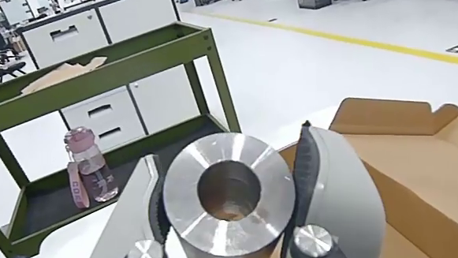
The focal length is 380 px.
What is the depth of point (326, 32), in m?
3.46
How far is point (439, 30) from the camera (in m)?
2.71
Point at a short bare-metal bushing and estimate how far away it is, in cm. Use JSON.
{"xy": [229, 189], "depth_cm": 12.3}
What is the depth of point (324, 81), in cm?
246.0
